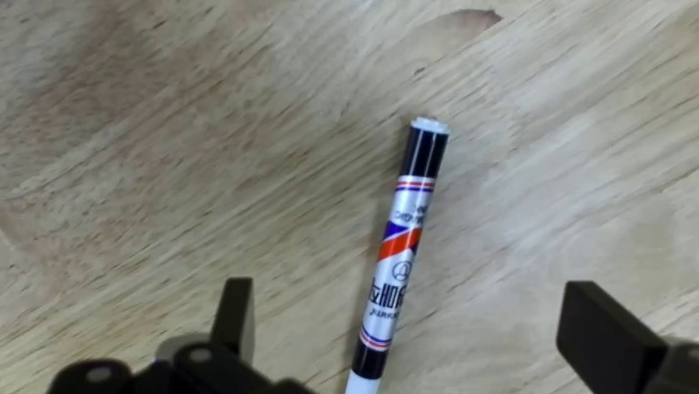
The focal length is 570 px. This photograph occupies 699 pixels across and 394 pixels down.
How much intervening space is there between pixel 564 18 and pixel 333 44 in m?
0.093

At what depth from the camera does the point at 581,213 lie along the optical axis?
26.4 cm

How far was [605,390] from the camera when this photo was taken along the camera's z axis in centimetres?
13.9

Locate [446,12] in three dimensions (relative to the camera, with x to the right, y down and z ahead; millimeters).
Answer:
(38, -73, 235)

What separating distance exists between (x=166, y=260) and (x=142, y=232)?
0.016 metres

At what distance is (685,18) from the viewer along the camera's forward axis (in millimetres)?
247

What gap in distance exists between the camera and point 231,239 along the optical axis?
0.248 meters

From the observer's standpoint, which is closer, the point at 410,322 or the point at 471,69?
the point at 471,69

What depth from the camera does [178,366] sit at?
10.7cm

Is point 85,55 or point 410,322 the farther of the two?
point 410,322

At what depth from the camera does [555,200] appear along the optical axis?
0.261 meters

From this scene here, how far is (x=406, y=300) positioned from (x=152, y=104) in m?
0.141

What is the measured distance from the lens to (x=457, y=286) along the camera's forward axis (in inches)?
10.50

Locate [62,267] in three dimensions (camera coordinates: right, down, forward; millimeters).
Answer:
(-127, 31, 243)

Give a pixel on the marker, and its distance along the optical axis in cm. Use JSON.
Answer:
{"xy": [397, 259], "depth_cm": 24.2}

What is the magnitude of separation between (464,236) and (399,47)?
0.286 feet

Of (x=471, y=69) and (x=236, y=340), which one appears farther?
(x=471, y=69)

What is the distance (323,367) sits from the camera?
27.0 cm
